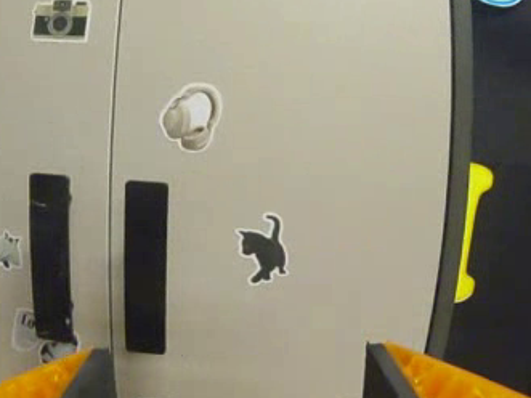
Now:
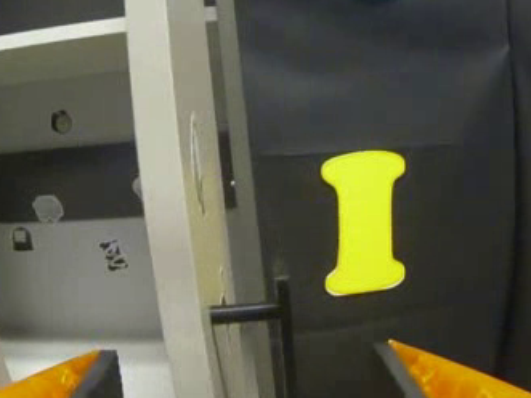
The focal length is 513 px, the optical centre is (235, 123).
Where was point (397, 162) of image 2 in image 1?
[486, 177]
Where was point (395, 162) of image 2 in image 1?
[485, 177]
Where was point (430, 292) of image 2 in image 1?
[493, 309]
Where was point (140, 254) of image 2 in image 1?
hidden
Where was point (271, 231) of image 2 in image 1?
hidden
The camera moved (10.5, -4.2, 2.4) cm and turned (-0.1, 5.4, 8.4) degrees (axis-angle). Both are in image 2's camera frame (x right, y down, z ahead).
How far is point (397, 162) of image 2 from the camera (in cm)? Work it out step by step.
Same point in image 1: (486, 177)
Lens distortion: too large to triangulate
Depth by eye: about 98.2 cm
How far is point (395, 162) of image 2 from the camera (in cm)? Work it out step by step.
Same point in image 1: (485, 177)
Lens distortion: too large to triangulate
Depth by eye: about 98.2 cm
